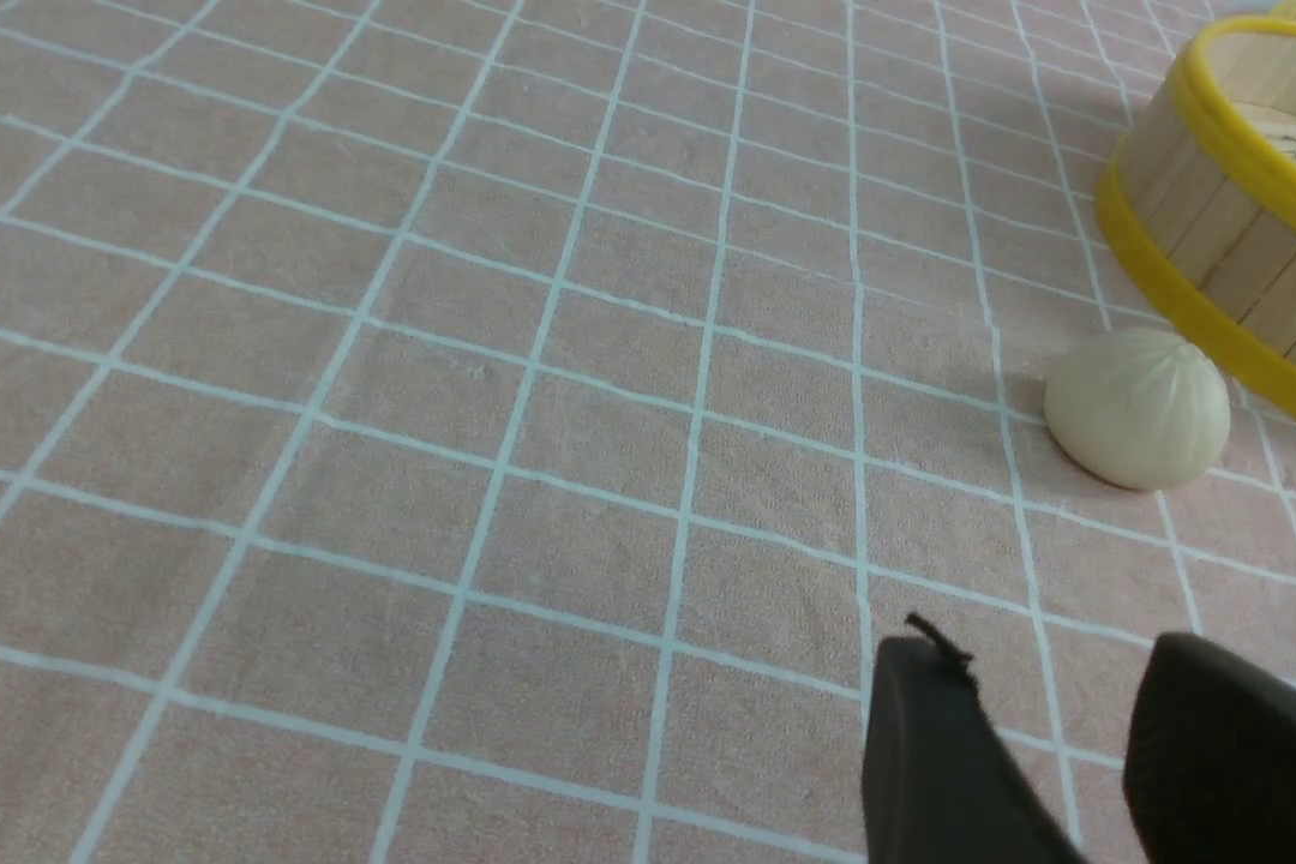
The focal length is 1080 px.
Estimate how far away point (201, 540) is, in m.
0.23
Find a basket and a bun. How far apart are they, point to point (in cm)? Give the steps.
Basket: at (1231, 241), depth: about 38.0 cm
Bun: at (1139, 409), depth: about 31.1 cm
Offset across the image: about 8.9 cm
Depth offset = 38.0 - 31.1 = 6.9 cm
Total distance = sqrt(offset across the image^2 + depth offset^2) = sqrt(8.9^2 + 6.9^2) = 11.3 cm
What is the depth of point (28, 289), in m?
0.27
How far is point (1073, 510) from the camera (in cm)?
32.6
